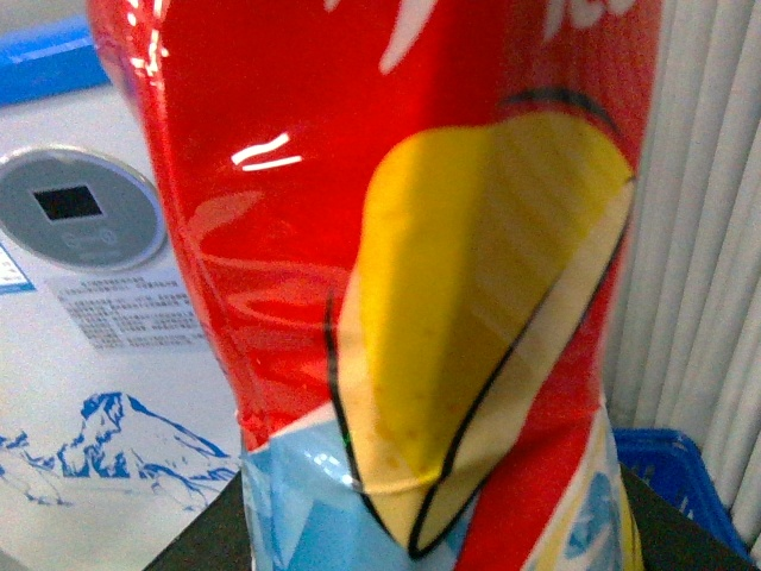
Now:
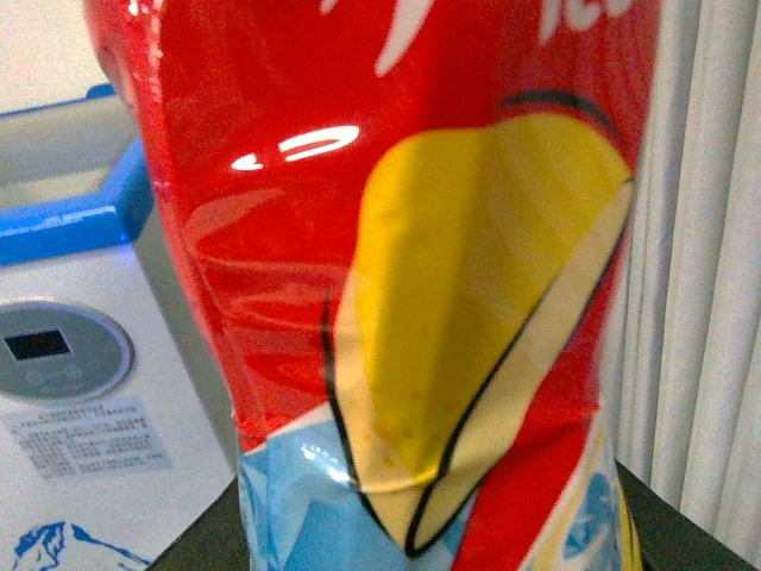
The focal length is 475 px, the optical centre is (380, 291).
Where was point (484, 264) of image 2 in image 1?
moved
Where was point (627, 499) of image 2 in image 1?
on the gripper
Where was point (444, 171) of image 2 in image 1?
moved
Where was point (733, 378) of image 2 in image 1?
out of view
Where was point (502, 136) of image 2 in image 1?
moved
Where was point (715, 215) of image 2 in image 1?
out of view
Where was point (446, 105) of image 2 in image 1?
moved
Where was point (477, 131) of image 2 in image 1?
moved
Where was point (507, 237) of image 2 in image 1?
moved
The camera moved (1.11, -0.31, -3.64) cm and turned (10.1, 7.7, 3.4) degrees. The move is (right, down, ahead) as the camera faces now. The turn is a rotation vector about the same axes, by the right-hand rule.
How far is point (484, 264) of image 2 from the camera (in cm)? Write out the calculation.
Same point in image 1: it moved, so can't triangulate
Depth ≈ 7.3 cm
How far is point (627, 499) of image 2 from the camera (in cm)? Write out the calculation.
Same point in image 1: it moves with the camera, so can't triangulate
Depth ≈ 6.7 cm
